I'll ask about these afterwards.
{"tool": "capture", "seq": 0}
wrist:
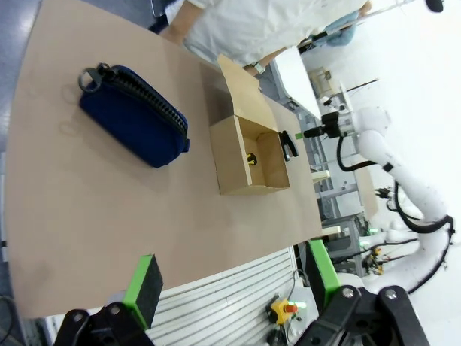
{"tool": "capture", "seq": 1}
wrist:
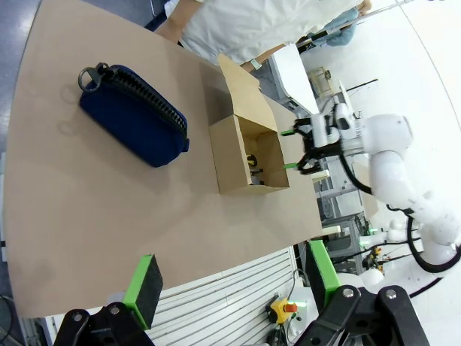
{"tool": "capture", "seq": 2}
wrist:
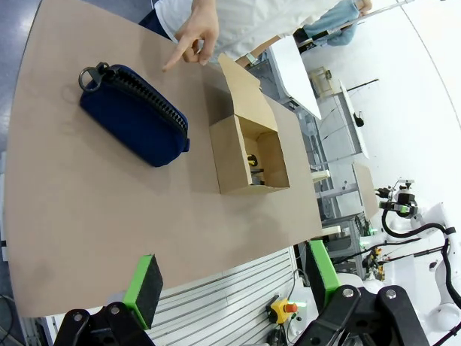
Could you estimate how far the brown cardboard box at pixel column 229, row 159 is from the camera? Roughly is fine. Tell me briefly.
Maybe 2ft.
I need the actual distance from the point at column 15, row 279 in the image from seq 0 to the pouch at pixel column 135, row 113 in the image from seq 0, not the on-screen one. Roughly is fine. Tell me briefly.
Estimated: 1ft.
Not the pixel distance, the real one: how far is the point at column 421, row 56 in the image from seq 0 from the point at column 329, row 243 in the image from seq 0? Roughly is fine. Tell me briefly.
Around 11ft, point to point.
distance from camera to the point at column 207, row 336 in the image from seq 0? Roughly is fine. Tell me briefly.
Close to 2ft.
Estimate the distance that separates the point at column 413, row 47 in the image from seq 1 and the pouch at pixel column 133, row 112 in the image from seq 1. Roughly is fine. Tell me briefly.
They're about 15ft apart.
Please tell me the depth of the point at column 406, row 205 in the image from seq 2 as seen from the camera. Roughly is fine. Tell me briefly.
Depth: 3ft.
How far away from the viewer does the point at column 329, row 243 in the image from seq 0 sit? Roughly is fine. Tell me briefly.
Estimated at 9ft.
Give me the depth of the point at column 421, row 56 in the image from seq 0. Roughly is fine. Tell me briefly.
11ft from the camera.
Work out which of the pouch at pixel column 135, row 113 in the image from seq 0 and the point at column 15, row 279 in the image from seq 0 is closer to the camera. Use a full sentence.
It looks like the point at column 15, row 279 in the image from seq 0 is nearer.
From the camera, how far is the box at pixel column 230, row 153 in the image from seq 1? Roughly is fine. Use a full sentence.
The camera is 2ft from the box at pixel column 230, row 153 in the image from seq 1.
